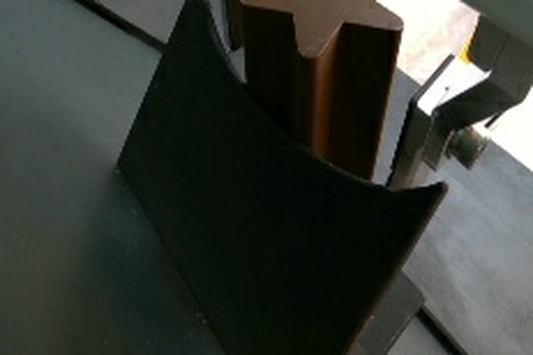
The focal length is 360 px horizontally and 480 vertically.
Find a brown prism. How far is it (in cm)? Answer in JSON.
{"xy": [321, 49], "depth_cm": 10.1}
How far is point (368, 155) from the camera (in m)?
0.125
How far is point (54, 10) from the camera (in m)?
0.262
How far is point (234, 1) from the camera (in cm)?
13.9
